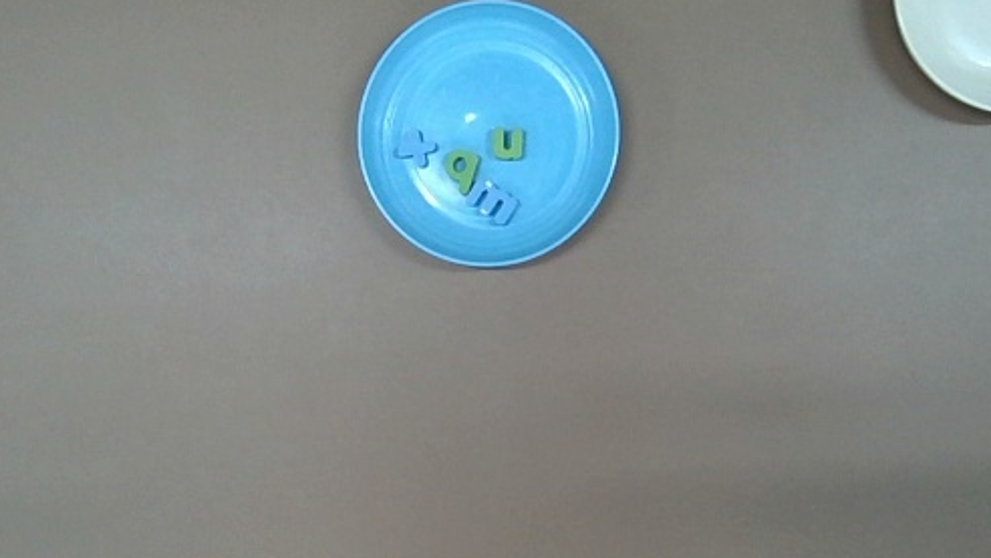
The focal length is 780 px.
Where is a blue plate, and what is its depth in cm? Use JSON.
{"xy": [490, 105], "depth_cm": 60.7}
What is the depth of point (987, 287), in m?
0.61
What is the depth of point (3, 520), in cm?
67.6
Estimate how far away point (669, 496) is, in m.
0.65
